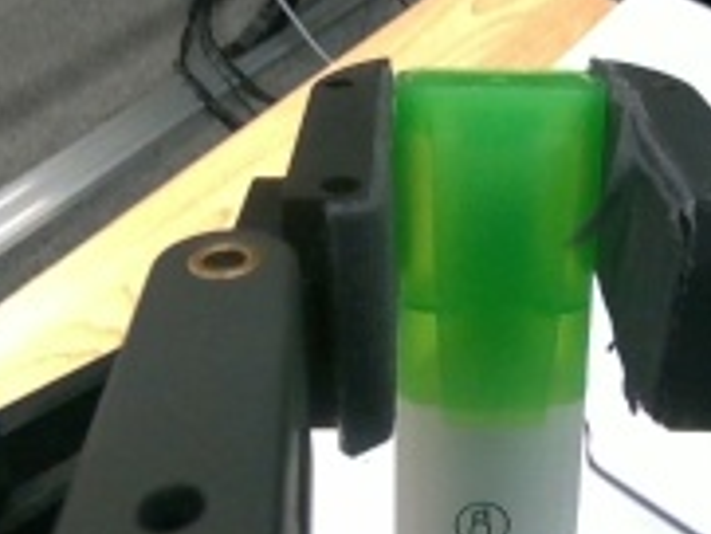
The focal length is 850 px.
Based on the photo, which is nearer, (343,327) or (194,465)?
(194,465)

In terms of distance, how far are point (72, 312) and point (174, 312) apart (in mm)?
293

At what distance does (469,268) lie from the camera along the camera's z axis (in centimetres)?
10.5

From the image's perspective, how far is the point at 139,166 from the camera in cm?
129.5

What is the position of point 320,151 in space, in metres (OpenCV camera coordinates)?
(-0.004, -0.012, 0.091)

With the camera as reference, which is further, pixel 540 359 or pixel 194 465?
pixel 540 359

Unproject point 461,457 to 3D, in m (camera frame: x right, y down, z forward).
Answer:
(0.014, 0.025, 0.113)

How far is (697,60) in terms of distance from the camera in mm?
435

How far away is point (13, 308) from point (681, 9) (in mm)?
377

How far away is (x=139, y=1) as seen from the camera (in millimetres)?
1570

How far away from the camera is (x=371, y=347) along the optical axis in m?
0.087

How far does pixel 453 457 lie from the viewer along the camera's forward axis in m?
0.113

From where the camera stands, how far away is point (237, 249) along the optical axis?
8.2 cm

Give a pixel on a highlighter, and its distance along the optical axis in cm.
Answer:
(492, 394), 11.0 cm

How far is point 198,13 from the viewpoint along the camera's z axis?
1.537 m

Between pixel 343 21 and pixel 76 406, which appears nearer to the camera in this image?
pixel 76 406

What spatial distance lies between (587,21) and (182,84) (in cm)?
104.0
